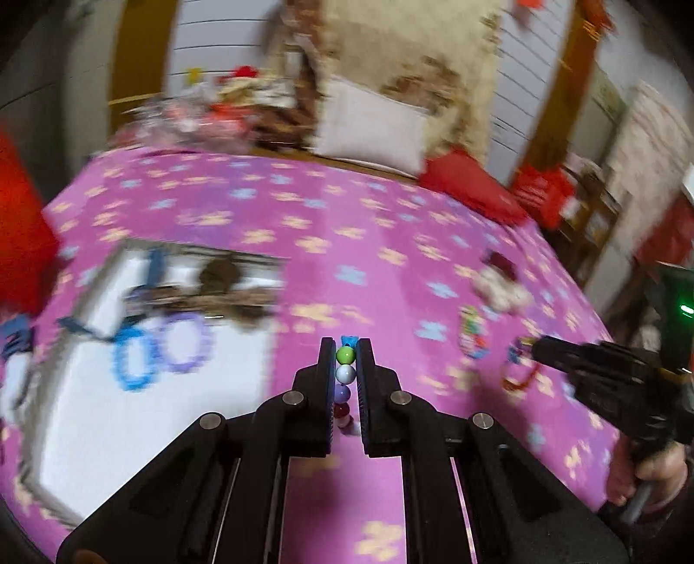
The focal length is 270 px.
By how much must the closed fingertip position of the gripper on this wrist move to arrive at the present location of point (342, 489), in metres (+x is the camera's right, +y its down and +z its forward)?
(-0.001, 0.136, 0.044)

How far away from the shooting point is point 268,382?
0.758 feet

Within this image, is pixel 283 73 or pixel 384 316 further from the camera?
pixel 283 73

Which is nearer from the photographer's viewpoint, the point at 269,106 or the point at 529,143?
the point at 269,106

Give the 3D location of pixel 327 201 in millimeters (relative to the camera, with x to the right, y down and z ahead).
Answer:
(-31, -163, 514)

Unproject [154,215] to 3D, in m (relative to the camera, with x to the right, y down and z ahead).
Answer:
(-0.320, -0.115, 0.359)

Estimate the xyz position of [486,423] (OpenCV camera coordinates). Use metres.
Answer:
(0.042, 0.041, 0.062)

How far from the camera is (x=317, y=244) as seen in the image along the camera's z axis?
403 mm

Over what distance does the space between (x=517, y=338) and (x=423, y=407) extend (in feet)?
1.289

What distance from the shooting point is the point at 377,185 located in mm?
652

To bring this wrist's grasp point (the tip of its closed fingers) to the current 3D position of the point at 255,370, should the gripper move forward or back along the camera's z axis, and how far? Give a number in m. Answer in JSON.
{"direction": "forward", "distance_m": 0.103}

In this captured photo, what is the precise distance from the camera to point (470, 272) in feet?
1.519

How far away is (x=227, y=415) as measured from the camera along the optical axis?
7.70 inches

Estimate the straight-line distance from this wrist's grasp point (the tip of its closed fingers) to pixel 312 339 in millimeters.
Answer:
155

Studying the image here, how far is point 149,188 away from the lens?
0.413 m

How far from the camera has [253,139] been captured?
0.745 meters

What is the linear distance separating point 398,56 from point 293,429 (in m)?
1.151

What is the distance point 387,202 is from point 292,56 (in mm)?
648

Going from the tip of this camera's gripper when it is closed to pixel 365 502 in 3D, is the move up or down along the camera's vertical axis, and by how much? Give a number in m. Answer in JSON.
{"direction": "down", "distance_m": 0.149}

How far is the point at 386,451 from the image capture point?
66 millimetres

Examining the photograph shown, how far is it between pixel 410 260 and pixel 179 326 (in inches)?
14.04

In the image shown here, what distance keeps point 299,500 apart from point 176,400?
0.136 metres

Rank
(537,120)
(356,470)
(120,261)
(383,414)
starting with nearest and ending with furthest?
(383,414)
(356,470)
(120,261)
(537,120)

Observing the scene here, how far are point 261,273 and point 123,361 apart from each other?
19.3 cm

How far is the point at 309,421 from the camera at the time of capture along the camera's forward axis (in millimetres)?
71

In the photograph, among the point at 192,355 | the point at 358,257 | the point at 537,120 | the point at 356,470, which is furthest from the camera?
the point at 537,120

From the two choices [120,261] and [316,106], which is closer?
[120,261]
